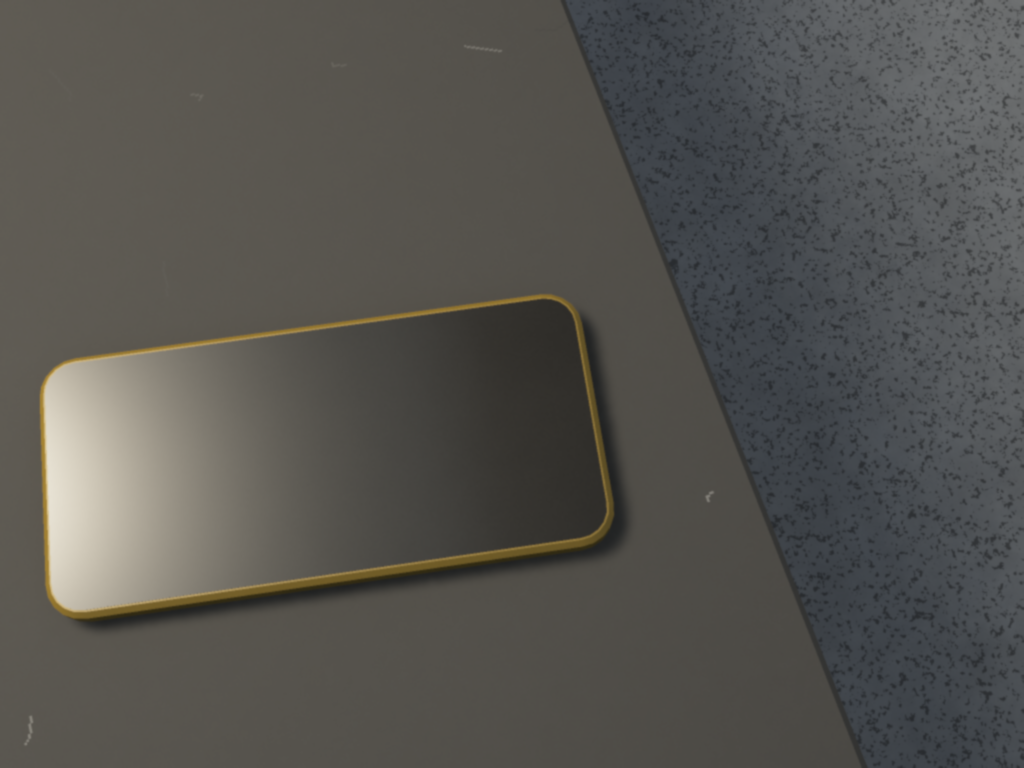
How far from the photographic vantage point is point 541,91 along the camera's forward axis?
41.0 centimetres

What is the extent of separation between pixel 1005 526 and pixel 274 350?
2.465ft

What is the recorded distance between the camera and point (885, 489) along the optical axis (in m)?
0.990

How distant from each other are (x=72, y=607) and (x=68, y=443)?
45 millimetres

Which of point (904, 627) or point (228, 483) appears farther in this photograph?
point (904, 627)

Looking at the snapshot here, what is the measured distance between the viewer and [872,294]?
1.041m

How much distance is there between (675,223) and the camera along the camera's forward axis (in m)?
1.062

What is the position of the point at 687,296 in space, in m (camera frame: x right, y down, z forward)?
(0.137, -0.068, 1.042)

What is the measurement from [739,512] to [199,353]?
6.15 inches

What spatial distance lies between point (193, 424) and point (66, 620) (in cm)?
6.2

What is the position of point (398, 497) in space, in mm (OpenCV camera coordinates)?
(-31, 31, 360)

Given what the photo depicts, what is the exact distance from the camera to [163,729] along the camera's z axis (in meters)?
0.348

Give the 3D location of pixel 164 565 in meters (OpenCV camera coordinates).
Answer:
(-0.092, 0.048, 0.354)

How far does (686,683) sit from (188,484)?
143 millimetres

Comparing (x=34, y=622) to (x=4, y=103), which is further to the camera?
(x=4, y=103)

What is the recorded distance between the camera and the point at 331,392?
37.0 centimetres

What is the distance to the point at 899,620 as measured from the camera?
0.958 metres

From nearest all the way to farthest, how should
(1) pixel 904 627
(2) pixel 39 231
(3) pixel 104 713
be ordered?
(3) pixel 104 713
(2) pixel 39 231
(1) pixel 904 627

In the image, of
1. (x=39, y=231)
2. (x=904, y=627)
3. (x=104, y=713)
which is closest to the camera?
(x=104, y=713)

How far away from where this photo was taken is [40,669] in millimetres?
354

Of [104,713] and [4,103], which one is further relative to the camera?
[4,103]

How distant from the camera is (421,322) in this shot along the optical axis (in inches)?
14.82
